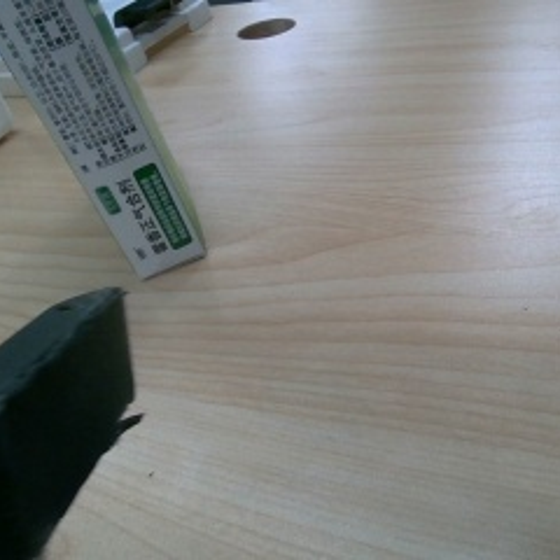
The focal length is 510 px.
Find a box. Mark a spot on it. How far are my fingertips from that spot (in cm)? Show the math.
Where the fingertips would meet: at (361, 309), depth ≈ 11.2 cm
Box: at (89, 124), depth ≈ 15.7 cm
Forward = object depth − fingertip depth = 15.7 − 11.2 = 4.5 cm
Right of the fingertips ≈ -8.1 cm
Down from the fingertips ≈ -5.5 cm
Total distance = √(forward² + right² + down²) = √(4.5² + (-8.1)² + (-5.5)²) = 10.8 cm
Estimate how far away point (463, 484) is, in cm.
12.0
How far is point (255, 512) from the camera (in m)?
0.124
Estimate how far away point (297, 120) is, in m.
0.281
